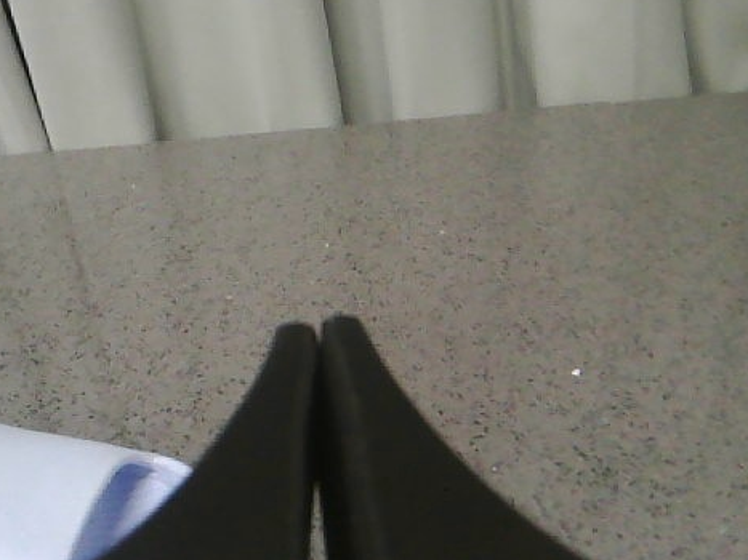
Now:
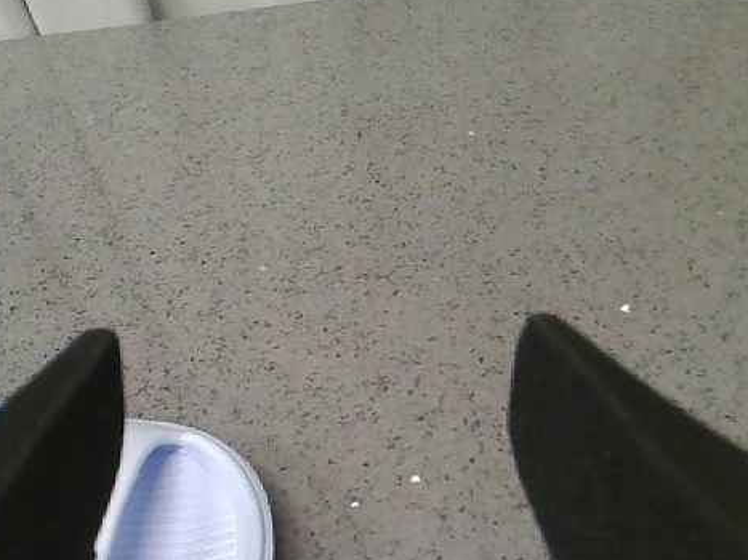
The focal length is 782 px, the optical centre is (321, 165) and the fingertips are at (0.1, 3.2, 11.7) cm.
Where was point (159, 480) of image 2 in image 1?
[130, 501]
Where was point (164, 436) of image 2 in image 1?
[134, 456]
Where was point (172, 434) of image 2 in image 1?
[143, 456]
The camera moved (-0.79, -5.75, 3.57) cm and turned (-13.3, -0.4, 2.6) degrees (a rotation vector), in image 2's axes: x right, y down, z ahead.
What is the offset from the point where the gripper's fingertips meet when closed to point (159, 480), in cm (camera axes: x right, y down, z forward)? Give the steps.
Same point in image 1: (130, 501)
Lens distortion: small
With the camera's turn undone = (130, 501) rotated by (13.3, 0.4, -2.6) degrees = (159, 309)
Disparity in y = 309 − 480 = -171 px
Pixels from centre = 309 − 165 = 144 px
Depth = (focal length × move down − pixels from centre × move ahead) / disparity = (782 × (-5.75) − 144 × 3.57) / (-171) = (-4496.5 − 514.08) / (-171) = -5010.58 / (-171) = 29.3 cm
Right of the camera = (x − centre x) × depth / focal length = (159 − 321) × 29.3 / 782 = -6.1 cm
Down from the camera = (y − centre y) × depth / focal length = (480 − 165) × 29.3 / 782 = 11.8 cm
Offset = (right, down, depth) − fingertips = (-6.1, 11.8, 29.3) − (0.1, 3.2, 11.7) = (-6.2, 8.6, 17.6) cm
Between the fingers? no
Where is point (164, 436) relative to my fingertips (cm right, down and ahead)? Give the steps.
Same point in image 1: (134, 456)
Lens distortion: small
With the camera's turn undone = (134, 456) rotated by (13.3, 0.4, -2.6) degrees = (159, 270)
Disparity in y = 270 − 436 = -166 px
Pixels from centre = 270 − 165 = 105 px
Depth = (focal length × move down − pixels from centre × move ahead) / disparity = (782 × (-5.75) − 105 × 3.57) / (-166) = (-4496.5 − 374.85) / (-166) = -4871.35 / (-166) = 29.3 cm
Right of the camera = (x − centre x) × depth / focal length = (164 − 321) × 29.3 / 782 = -5.9 cm
Down from the camera = (y − centre y) × depth / focal length = (436 − 165) × 29.3 / 782 = 10.2 cm
Offset = (right, down, depth) − fingertips = (-5.9, 10.2, 29.3) − (0.1, 3.2, 11.7) = (-6.0, 7.0, 17.6) cm
Between the fingers? no
